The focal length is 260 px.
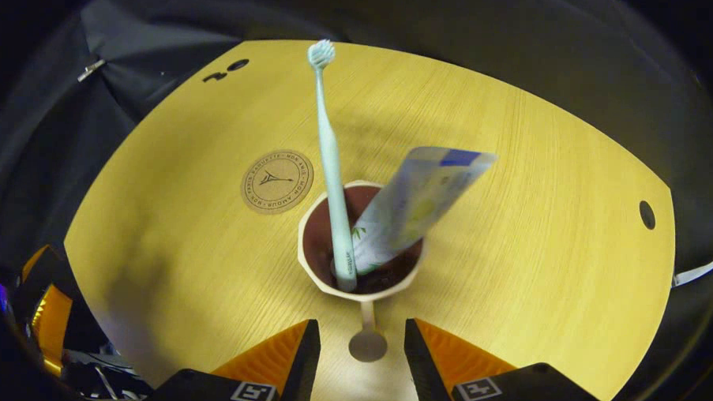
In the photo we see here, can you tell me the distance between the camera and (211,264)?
9.29 inches

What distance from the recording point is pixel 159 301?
8.56 inches

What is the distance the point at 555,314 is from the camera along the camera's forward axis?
6.67 inches

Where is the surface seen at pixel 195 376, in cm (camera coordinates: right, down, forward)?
(-6.2, 7.6, 5.9)

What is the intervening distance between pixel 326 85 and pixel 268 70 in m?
0.16

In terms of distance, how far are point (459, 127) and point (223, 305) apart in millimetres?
356

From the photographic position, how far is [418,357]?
0.323 ft

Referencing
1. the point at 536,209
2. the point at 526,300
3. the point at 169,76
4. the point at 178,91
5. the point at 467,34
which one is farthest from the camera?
the point at 169,76

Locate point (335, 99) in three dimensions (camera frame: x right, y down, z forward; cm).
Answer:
(-3.0, -16.2, 33.4)

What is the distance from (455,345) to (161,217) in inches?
14.56

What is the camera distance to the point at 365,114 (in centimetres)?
31.2

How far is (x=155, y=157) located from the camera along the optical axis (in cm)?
34.0

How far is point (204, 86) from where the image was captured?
0.43 metres

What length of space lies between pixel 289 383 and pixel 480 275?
0.19 metres

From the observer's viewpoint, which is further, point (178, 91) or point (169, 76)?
point (169, 76)

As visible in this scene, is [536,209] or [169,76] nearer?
[536,209]

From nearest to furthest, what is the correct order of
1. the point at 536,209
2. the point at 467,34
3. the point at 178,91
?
the point at 536,209 < the point at 467,34 < the point at 178,91

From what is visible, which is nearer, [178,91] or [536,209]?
[536,209]

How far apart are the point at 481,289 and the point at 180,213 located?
0.36m

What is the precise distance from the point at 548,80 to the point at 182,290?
59.8 cm

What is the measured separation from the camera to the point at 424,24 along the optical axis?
29.6 centimetres

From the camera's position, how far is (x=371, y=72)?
1.184 feet

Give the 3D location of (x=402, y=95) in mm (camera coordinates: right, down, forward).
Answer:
(64, -169, 325)
